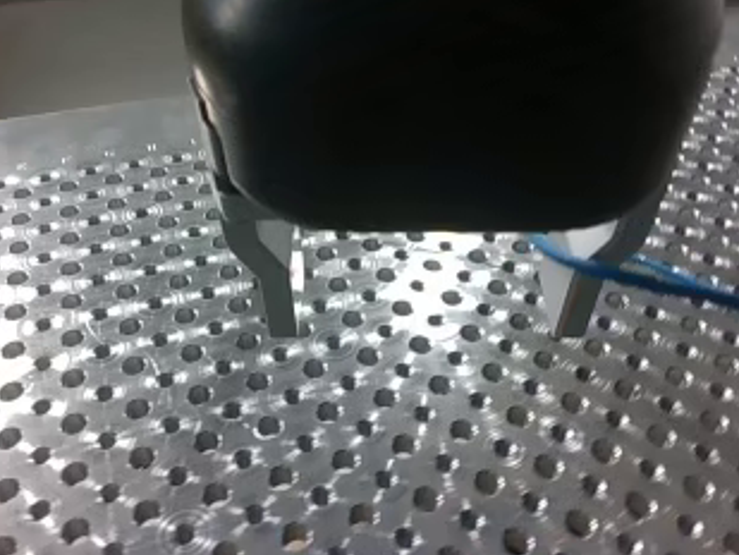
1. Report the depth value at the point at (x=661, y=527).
8.3 inches.
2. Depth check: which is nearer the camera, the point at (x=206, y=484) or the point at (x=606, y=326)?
The point at (x=206, y=484).
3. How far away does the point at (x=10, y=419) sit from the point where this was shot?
9.4 inches.
